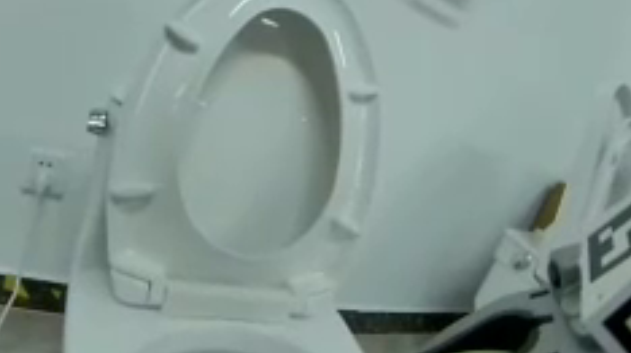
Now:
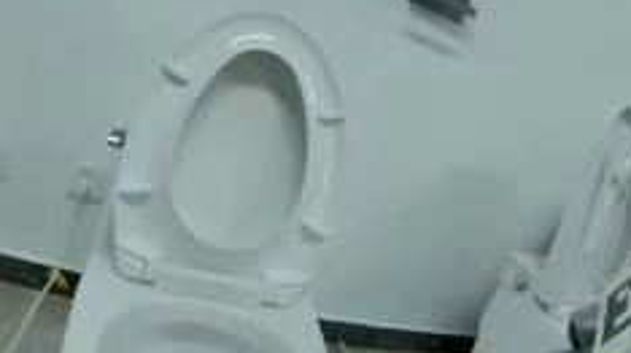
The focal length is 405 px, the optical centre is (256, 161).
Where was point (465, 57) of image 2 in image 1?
[464, 29]
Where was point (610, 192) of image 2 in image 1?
[610, 169]
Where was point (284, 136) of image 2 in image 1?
[306, 115]
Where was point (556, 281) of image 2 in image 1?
hidden
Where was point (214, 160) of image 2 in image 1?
[225, 147]
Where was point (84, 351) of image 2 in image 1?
out of view
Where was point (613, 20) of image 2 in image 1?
out of view
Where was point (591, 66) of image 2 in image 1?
[577, 41]
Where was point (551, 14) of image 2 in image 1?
out of view
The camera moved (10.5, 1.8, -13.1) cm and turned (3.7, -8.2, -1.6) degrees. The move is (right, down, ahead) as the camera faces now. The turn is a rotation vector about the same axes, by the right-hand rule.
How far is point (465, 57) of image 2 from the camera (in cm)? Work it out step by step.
Same point in image 1: (464, 29)
Lens distortion: too large to triangulate
Depth: about 101.2 cm
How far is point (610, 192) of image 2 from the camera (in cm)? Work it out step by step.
Same point in image 1: (610, 169)
Lens distortion: too large to triangulate
Depth: about 78.9 cm
